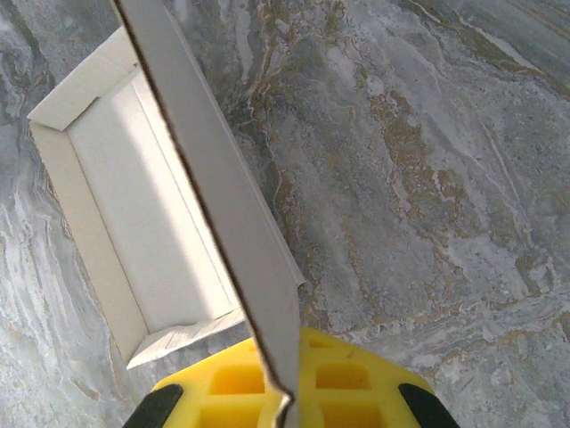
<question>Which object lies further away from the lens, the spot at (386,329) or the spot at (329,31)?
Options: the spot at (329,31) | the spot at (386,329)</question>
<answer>the spot at (329,31)</answer>
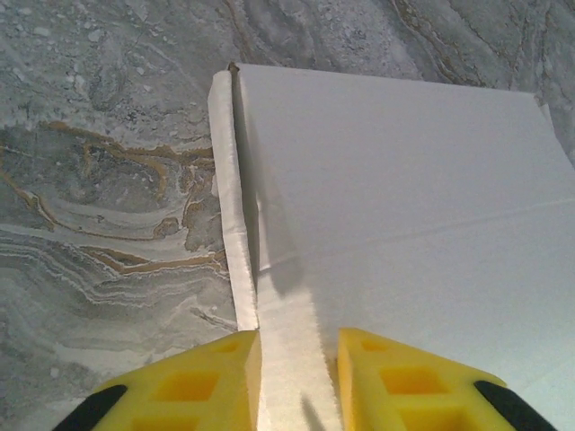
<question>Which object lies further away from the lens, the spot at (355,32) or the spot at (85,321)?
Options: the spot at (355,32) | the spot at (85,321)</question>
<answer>the spot at (355,32)</answer>
